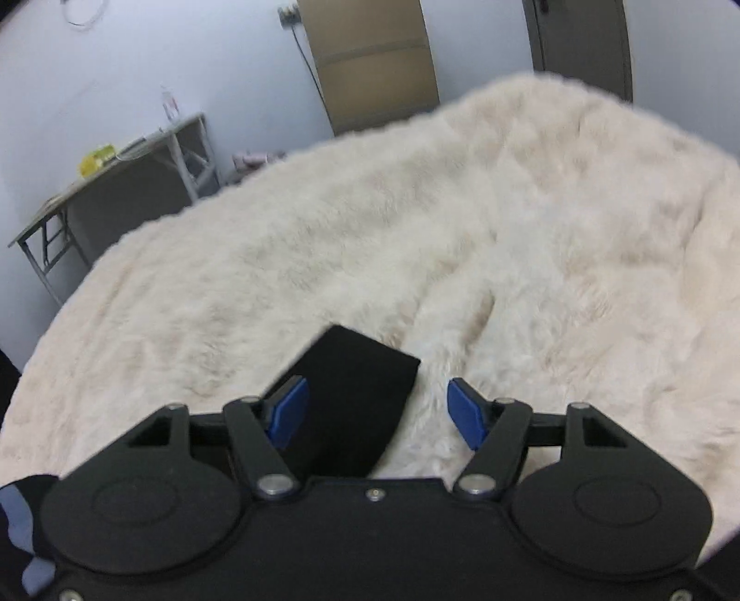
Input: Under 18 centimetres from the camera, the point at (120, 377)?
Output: nope
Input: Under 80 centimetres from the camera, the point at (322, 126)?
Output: nope
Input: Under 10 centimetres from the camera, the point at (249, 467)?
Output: yep
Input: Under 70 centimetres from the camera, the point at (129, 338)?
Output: yep
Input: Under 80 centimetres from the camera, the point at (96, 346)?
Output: yep
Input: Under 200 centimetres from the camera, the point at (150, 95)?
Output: yep
